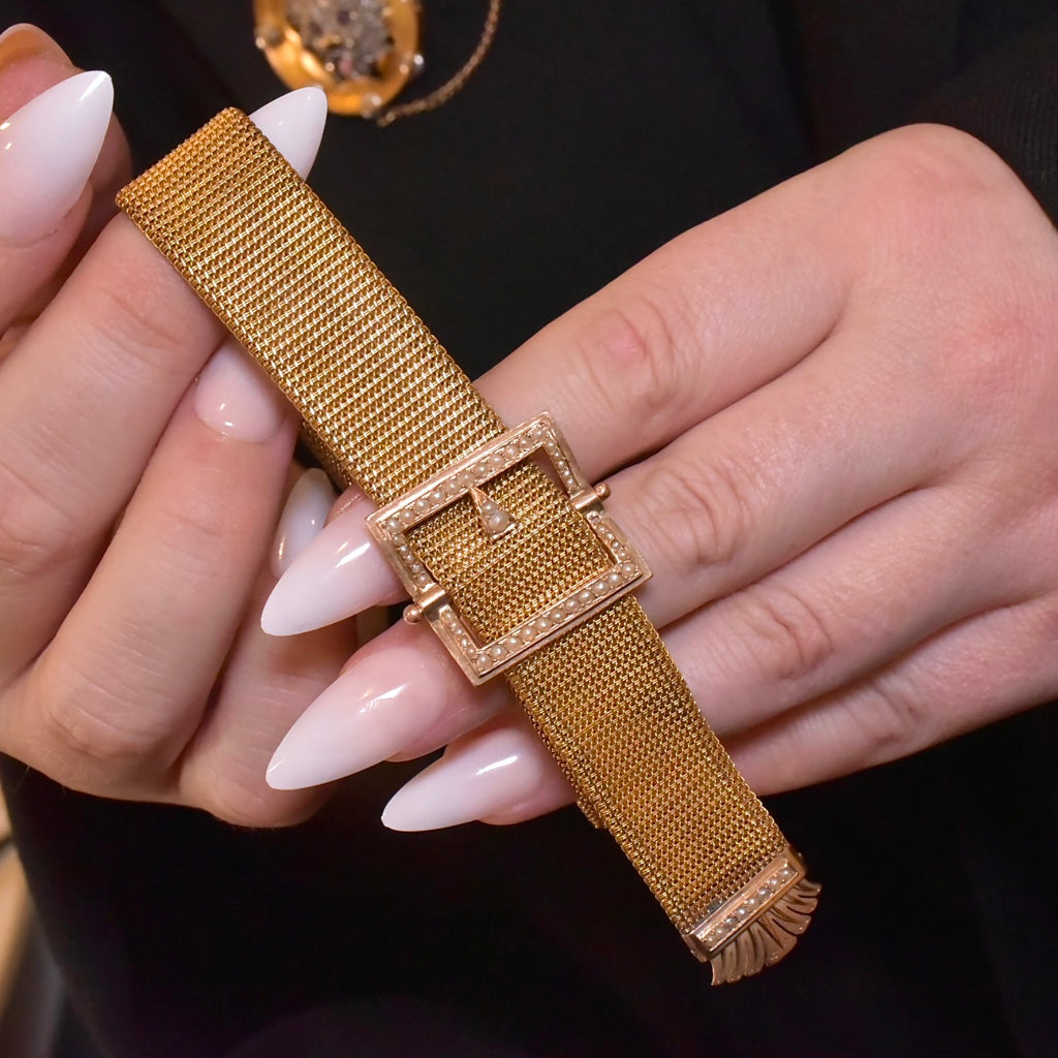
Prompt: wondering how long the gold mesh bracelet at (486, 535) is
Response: 4.7 inches

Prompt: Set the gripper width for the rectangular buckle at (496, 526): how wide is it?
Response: 1.0 inches

